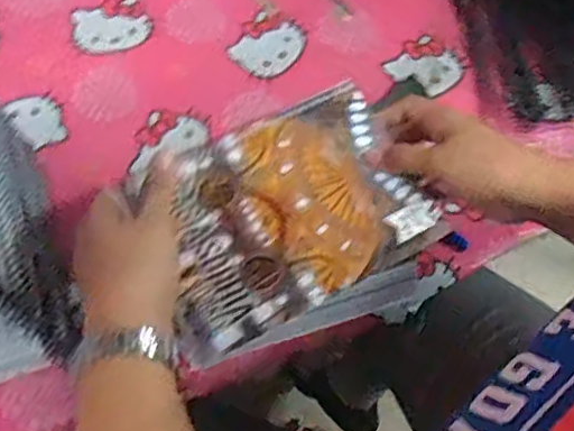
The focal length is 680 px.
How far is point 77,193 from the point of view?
633mm

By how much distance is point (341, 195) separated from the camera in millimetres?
496

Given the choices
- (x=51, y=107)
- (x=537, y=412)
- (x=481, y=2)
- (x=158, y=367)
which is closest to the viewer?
(x=537, y=412)

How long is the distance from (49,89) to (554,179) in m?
0.492

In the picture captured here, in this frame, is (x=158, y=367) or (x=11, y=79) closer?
(x=158, y=367)

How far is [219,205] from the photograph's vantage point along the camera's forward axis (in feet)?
1.627

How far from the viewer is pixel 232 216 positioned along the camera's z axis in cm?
49.2

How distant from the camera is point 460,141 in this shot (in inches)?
18.20

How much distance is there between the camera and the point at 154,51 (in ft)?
2.345

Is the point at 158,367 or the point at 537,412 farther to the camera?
the point at 158,367

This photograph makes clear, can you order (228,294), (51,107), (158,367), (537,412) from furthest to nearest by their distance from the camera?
(51,107) → (228,294) → (158,367) → (537,412)

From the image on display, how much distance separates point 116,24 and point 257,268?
1.252 feet

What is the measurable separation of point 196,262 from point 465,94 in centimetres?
35.7

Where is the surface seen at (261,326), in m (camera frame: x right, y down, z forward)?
(-0.017, 0.075, 0.459)

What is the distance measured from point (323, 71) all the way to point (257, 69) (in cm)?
6.9

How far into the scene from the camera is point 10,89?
687mm

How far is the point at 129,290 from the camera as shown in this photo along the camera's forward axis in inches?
15.76

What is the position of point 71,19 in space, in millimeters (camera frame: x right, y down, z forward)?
(-227, -206, 732)

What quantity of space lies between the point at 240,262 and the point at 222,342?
58mm

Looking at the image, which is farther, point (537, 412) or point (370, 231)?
point (370, 231)

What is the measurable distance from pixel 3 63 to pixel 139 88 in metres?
0.138

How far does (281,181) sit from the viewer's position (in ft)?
1.639

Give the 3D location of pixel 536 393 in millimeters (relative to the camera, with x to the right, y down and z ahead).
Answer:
(102, 73, 270)
